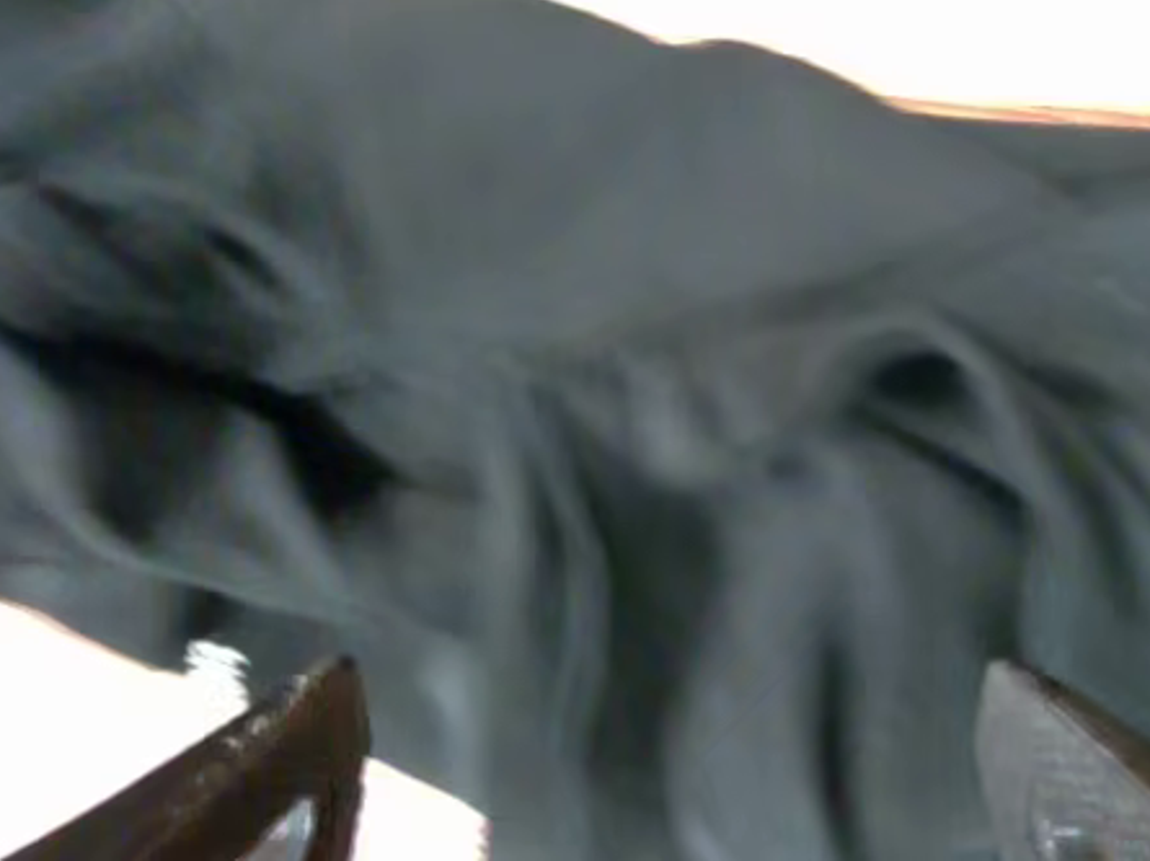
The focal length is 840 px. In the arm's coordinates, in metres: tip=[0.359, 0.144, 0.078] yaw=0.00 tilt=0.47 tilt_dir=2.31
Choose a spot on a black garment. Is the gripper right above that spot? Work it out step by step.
Black garment: pixel (474, 342)
Going straight down, the gripper lands at: (830, 522)
Offset right in the image ≈ -0.089 m
Offset up in the image ≈ 0.037 m
Image right, in the arm's axes = (cos(yaw), sin(yaw)) = (cos(0.00), sin(0.00)) = (1.000, 0.000)
Image up, in the arm's axes = (-sin(yaw), cos(yaw)) = (0.000, 1.000)
Move = offset right * image right + offset up * image up = -0.089 * (1.000, 0.000) + 0.037 * (0.000, 1.000) = (-0.089, 0.037) m
Goal = tip + move = (0.359, 0.144) + (-0.089, 0.037) = (0.270, 0.181) m
Length of the move = sqrt((-0.089)^2 + 0.037^2) = 0.096 m
Lined up (within 0.02 m)? 0.096 >= 0.02, so no
